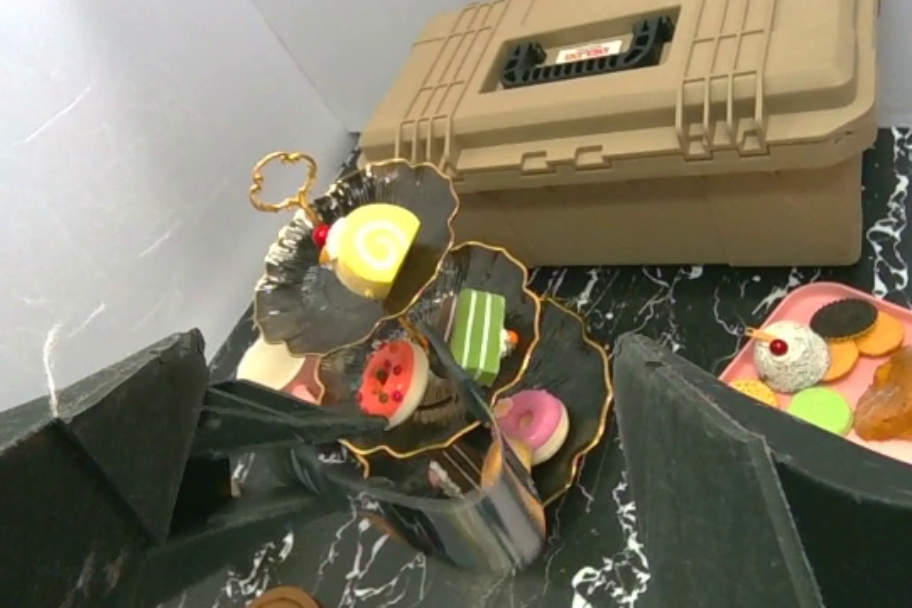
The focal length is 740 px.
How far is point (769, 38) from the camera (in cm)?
52.4
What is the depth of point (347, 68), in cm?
105.5
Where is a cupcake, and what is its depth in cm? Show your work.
Pixel: (792, 357)
Edges: (754, 357), (828, 357)
Size in the image = 828 - 754 = 74 px
True size ~ 5.4 cm
Distance from the camera = focal length * true size / size in the image = 740 * 5.4 / 74 = 54.0 cm
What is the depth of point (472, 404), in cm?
53.2
